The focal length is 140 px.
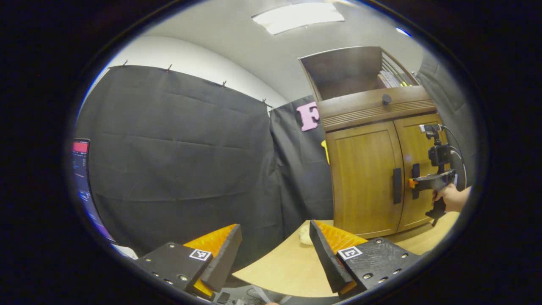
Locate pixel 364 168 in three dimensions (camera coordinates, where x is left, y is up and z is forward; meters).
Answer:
(-0.384, -0.063, 0.454)

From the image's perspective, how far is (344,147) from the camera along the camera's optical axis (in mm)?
504

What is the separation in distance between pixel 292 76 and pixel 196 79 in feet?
6.381

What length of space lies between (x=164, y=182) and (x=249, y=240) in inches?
31.07

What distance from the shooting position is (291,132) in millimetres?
1424

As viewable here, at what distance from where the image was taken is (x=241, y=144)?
114.4 cm

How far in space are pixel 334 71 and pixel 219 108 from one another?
99.5 centimetres

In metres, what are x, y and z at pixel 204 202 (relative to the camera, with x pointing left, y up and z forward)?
(0.430, -0.346, 0.755)

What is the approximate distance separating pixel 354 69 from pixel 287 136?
1011mm

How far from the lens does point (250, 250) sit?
32.73 inches

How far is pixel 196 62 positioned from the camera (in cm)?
112.2

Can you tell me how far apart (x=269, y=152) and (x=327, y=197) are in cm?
77.6

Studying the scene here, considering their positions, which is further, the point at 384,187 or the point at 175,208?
the point at 175,208

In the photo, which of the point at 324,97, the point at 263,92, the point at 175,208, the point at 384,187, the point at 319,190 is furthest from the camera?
the point at 263,92

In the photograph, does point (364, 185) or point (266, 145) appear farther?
point (266, 145)

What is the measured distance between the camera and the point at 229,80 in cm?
148.9

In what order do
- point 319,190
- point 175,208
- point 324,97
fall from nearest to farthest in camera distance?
point 175,208 → point 324,97 → point 319,190

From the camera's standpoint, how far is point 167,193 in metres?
0.597

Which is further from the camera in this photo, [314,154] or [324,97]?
[314,154]

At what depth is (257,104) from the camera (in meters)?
1.517

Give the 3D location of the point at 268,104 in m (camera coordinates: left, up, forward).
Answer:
(0.031, 0.756, 1.676)

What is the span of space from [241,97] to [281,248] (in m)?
1.558

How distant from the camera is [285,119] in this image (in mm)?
1500
